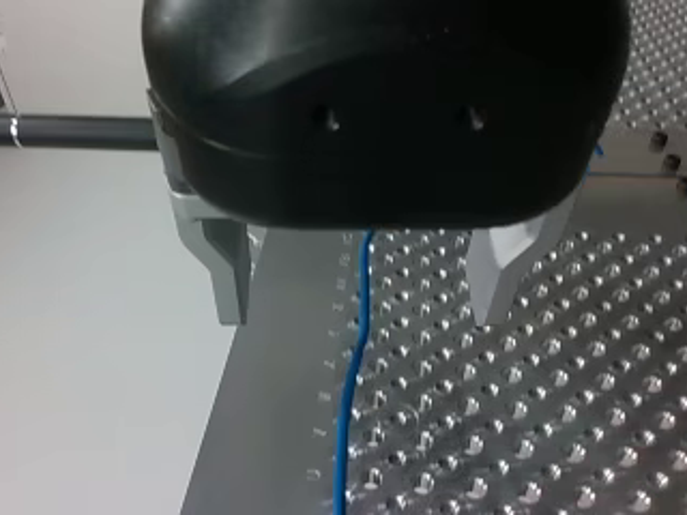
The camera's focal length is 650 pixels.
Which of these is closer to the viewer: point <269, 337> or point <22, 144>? point <269, 337>
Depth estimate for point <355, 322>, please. 12.9 inches
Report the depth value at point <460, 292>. 13.5 inches
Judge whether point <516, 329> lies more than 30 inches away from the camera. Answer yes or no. no
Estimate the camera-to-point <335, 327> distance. 12.8 inches
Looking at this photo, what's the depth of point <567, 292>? 13.5 inches
